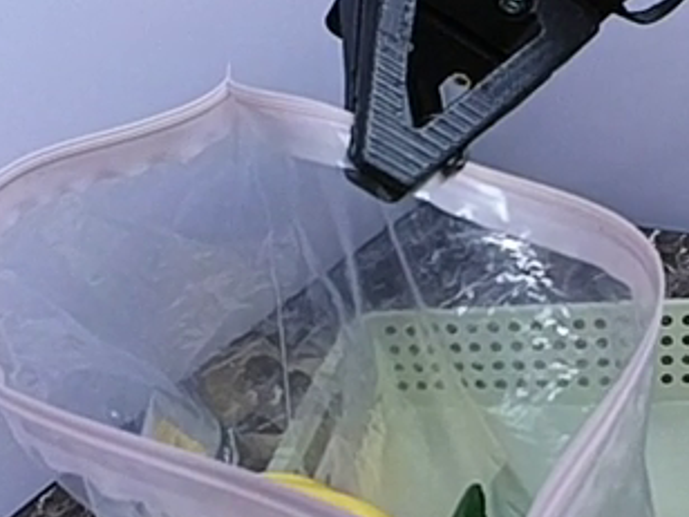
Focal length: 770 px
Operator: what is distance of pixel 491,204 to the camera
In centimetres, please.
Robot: approx. 19.1 cm
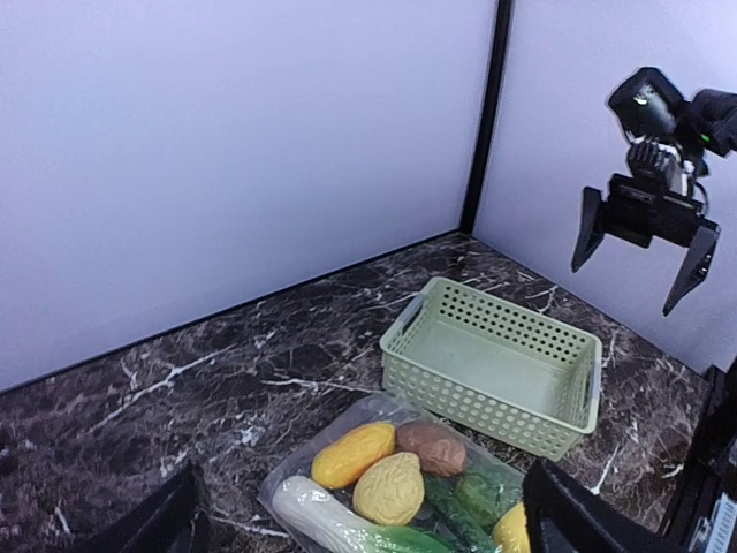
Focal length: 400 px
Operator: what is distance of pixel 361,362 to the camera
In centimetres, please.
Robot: approx. 58.3 cm
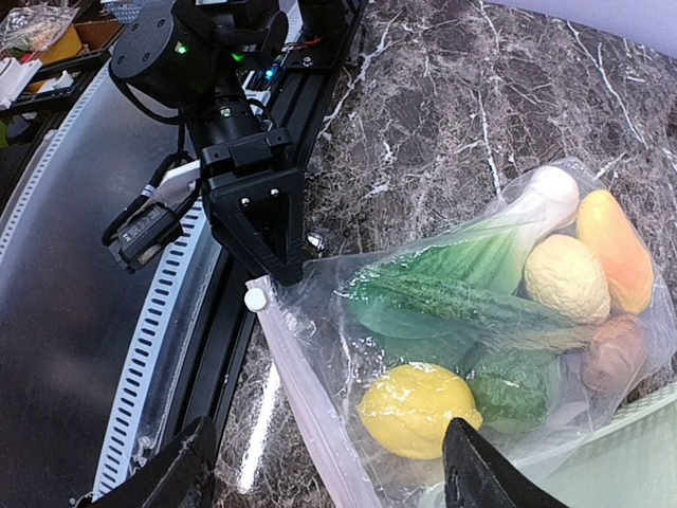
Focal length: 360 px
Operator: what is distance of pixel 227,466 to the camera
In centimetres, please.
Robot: approx. 27.3 cm
